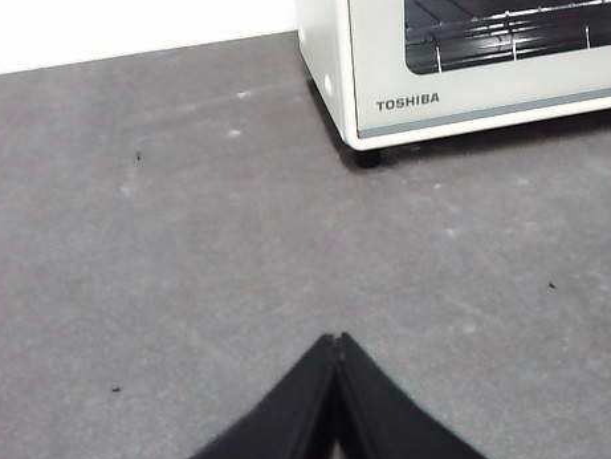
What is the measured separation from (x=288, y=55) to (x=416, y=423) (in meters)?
0.580

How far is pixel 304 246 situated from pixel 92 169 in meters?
0.200

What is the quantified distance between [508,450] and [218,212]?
234 mm

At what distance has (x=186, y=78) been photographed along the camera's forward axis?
59.9cm

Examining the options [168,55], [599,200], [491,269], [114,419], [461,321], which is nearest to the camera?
[114,419]

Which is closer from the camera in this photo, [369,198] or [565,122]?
[369,198]

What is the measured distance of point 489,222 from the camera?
1.160 feet

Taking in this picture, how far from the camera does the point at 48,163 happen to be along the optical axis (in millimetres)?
475

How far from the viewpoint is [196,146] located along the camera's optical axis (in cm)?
47.8

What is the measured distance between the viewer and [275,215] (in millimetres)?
385

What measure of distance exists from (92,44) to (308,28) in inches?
11.71

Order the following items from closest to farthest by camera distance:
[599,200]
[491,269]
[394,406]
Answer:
[394,406]
[491,269]
[599,200]

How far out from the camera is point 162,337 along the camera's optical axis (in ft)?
0.996

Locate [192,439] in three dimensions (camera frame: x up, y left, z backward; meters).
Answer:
(-0.087, 0.046, -0.251)

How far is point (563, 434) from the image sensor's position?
0.231 m

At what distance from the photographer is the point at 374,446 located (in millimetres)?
83

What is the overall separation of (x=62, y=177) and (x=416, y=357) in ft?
1.016

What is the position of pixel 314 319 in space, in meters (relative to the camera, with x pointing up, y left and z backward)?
(-0.045, -0.005, -0.302)

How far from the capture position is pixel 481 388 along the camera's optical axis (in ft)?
0.834

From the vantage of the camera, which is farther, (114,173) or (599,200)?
(114,173)

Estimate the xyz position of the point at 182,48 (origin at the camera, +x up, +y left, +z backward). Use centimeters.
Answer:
(20.1, 13.6, -67.8)

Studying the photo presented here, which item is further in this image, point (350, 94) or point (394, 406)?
point (350, 94)

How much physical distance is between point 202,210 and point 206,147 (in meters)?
0.092
